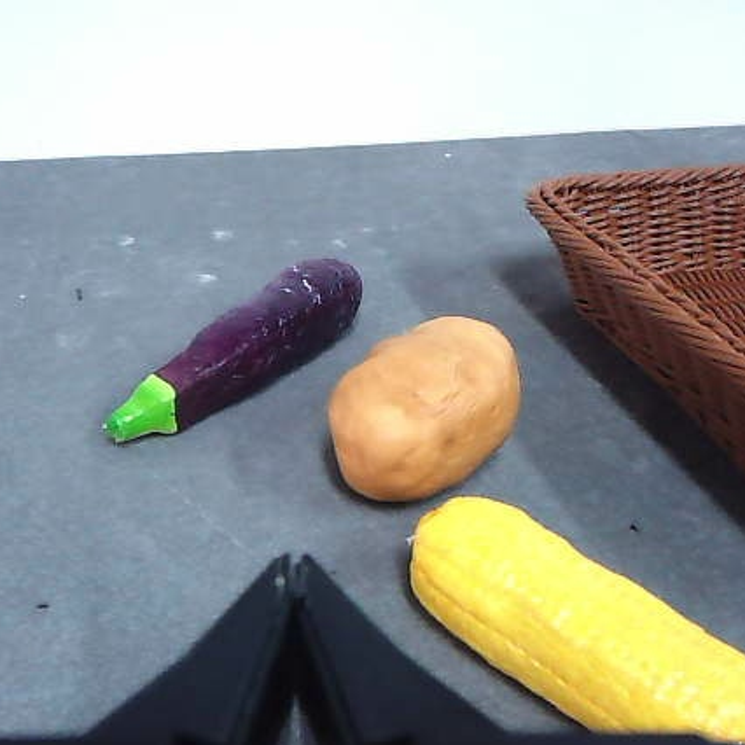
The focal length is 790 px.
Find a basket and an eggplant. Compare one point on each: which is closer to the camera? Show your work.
Basket: at (717, 289), depth: about 45.9 cm
Eggplant: at (245, 343), depth: about 36.7 cm
Compare the depths: 36.7 < 45.9
Closer: eggplant
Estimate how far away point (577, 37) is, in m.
0.71
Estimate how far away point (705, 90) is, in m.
0.76
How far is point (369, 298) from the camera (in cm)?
47.1
